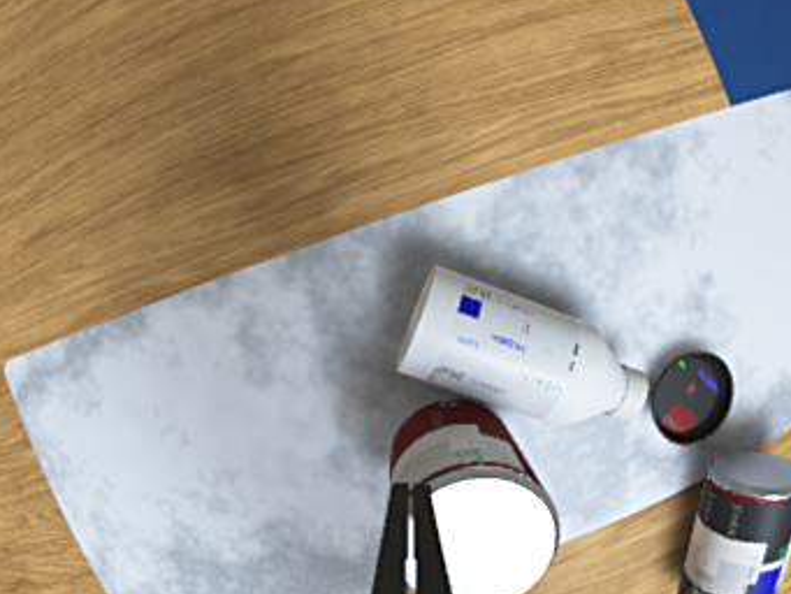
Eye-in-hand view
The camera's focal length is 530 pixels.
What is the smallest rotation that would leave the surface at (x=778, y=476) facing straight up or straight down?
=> Around 89°
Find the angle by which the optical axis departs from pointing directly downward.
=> Around 5°
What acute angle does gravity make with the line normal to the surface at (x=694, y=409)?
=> Around 1°
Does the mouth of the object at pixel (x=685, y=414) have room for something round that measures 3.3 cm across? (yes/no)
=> Yes
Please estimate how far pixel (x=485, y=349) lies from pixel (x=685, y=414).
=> Around 16.7 cm
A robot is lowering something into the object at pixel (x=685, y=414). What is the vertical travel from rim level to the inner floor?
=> Around 1.1 cm
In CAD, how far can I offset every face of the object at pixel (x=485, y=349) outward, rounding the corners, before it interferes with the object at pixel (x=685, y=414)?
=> Around 2.2 cm
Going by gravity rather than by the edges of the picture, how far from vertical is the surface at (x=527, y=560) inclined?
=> Around 90°
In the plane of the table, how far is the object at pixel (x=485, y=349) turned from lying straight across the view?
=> Around 21°
